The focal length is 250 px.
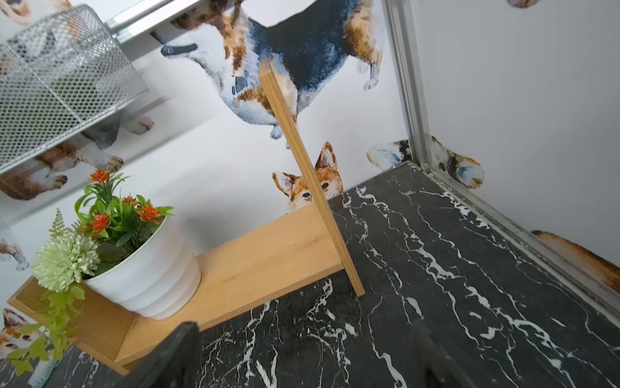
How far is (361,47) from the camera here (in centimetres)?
48.1

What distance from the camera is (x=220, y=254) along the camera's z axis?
0.456m

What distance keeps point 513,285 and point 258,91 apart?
0.477 meters

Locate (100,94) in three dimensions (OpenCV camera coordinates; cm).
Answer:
(-31.2, -13.9, 36.9)

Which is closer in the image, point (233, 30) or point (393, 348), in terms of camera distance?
point (393, 348)

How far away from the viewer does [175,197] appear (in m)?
0.553

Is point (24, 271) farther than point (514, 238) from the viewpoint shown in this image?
Yes

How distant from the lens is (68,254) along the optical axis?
11.62 inches

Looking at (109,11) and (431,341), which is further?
(109,11)

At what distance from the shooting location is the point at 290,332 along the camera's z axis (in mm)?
374

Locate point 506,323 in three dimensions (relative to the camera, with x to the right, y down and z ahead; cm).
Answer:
(21.2, 13.0, 27.9)

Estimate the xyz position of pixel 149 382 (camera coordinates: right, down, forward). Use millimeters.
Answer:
(-41, 45, 65)

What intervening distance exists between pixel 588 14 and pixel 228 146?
1.663 feet

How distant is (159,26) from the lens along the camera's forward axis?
1.364 feet

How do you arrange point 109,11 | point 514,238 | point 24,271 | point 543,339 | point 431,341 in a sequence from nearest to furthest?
1. point 431,341
2. point 543,339
3. point 514,238
4. point 109,11
5. point 24,271

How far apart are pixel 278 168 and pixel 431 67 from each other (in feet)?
1.108

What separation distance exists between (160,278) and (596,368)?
46.9cm

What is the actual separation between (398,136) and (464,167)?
6.26 inches

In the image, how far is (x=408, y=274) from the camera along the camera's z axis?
36.6 cm

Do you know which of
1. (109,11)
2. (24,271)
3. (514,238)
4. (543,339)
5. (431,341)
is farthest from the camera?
(24,271)

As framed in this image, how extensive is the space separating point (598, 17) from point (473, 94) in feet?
0.539

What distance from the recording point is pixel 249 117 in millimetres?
502

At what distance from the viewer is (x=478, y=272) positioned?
0.330 metres
